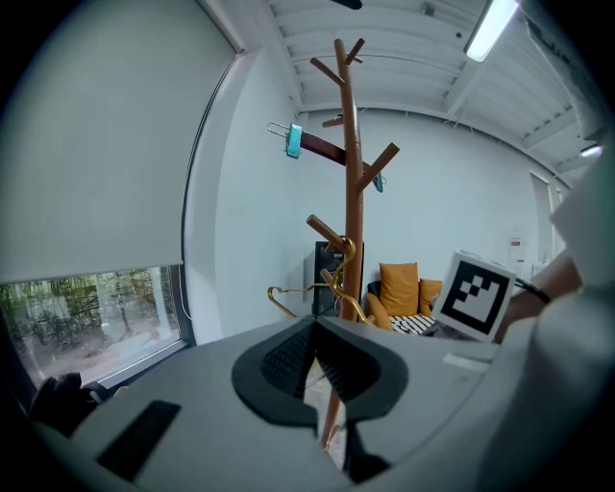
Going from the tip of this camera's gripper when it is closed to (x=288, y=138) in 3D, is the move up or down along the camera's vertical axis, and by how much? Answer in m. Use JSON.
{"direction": "up", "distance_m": 0.226}

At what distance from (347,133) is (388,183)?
56.85 inches

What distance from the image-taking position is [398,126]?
1324 mm

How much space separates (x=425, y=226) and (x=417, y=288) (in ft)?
2.168

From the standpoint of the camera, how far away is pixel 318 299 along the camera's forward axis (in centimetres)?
115.0

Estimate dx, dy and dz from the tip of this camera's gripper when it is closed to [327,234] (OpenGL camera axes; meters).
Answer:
(0.020, 0.069, -0.114)

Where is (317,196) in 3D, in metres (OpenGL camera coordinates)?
(0.088, 0.533, -1.532)

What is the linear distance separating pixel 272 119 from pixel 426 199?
1.689 metres

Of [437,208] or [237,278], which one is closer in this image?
[237,278]

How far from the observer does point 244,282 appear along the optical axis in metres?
0.763

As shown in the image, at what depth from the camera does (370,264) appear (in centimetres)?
142.3

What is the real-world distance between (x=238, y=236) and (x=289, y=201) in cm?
81.0

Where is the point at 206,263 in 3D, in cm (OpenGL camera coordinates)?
(-46.9, -8.5, -57.4)

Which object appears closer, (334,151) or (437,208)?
(334,151)

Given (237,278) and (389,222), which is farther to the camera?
(389,222)

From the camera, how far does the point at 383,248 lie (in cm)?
139.2

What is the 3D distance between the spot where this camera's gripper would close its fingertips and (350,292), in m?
0.158

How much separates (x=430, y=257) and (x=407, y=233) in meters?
0.374

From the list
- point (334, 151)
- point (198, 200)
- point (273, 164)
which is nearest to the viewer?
point (334, 151)

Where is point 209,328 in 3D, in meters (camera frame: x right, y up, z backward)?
(-0.501, -0.419, -0.585)

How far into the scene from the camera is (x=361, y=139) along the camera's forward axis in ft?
4.670

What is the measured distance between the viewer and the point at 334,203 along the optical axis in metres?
1.497

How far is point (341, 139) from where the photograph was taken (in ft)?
4.831

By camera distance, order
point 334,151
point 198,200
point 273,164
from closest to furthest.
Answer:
point 334,151 < point 198,200 < point 273,164

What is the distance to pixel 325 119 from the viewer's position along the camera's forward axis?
150.6 centimetres

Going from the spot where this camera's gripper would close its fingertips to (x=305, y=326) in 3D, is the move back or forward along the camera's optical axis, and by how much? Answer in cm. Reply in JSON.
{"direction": "back", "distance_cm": 2.0}

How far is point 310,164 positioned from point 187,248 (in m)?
1.475
